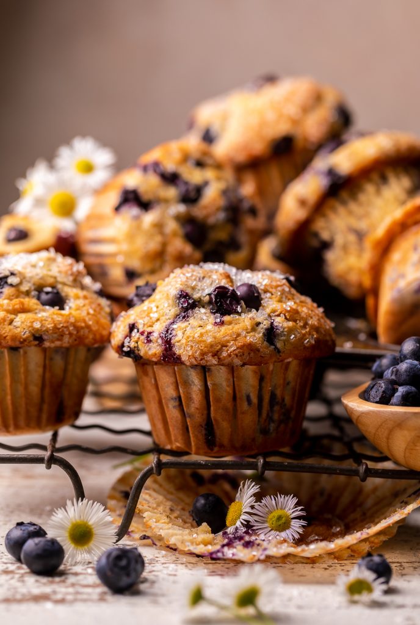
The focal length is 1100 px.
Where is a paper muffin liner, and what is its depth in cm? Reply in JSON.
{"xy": [226, 405], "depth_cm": 37.4}
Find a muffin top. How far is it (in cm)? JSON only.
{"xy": [221, 319], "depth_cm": 36.3}
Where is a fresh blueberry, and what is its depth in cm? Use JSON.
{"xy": [120, 568], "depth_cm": 32.6}
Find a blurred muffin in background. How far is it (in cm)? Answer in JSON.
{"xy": [166, 219], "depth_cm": 47.4}
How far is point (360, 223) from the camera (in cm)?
49.6
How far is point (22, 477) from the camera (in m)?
0.43
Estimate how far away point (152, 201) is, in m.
0.47
